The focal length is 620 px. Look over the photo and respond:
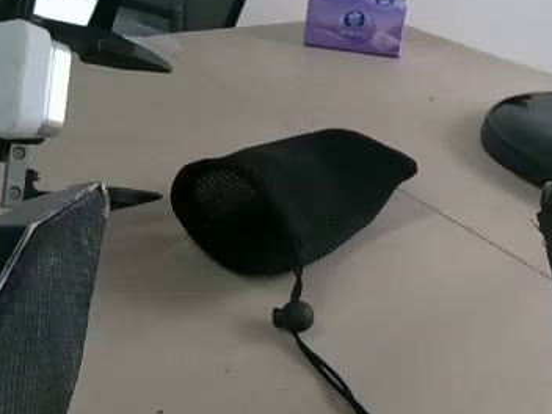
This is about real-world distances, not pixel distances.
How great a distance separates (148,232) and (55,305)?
0.293m

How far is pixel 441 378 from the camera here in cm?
28.6

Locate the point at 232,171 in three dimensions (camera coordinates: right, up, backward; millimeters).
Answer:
(-22, 19, -325)

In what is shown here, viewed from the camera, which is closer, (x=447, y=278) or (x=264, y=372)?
(x=264, y=372)

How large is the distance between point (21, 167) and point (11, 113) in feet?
0.161

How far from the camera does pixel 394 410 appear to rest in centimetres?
27.0

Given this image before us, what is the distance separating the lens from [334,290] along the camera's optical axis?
334mm

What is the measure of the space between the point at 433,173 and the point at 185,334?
0.802 feet

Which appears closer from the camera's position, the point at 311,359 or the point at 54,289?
the point at 54,289

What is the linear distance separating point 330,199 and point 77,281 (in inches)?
10.64

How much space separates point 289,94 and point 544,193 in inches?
19.68

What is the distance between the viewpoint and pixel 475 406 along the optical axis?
10.83 inches

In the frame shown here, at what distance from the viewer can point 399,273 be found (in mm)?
352

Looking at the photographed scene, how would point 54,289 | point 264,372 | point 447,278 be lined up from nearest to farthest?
point 54,289 → point 264,372 → point 447,278

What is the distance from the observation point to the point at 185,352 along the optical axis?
0.957 ft

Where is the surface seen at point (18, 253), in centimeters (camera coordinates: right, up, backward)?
(-2.9, -0.5, -7.0)

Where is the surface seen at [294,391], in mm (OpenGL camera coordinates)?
(8, -79, -276)

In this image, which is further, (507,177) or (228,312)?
(507,177)

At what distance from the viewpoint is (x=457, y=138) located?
521 millimetres

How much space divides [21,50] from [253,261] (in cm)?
15.9

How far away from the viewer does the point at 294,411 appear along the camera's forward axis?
0.877 ft

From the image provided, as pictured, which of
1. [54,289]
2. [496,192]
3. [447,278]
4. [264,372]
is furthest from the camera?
[496,192]

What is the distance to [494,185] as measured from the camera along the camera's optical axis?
45.5 cm
